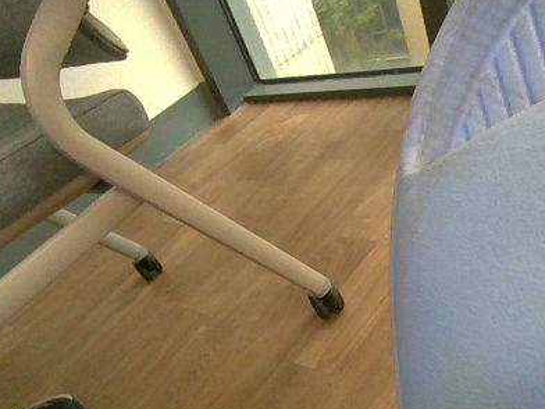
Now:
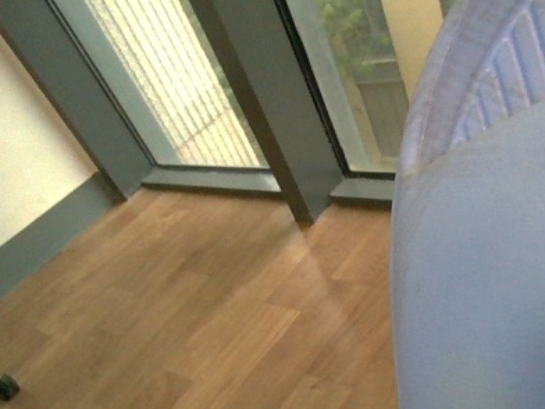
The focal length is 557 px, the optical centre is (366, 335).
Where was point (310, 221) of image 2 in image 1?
hidden
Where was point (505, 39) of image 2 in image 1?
moved
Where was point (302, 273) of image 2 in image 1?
hidden
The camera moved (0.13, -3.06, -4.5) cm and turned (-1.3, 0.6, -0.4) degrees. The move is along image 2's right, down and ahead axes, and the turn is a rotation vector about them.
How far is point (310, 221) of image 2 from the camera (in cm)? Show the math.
Match in image 1: hidden, so can't triangulate
Depth by eye ≈ 135.1 cm
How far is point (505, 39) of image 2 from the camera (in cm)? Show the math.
Match in image 1: it moved, so can't triangulate
Depth by eye ≈ 9.0 cm
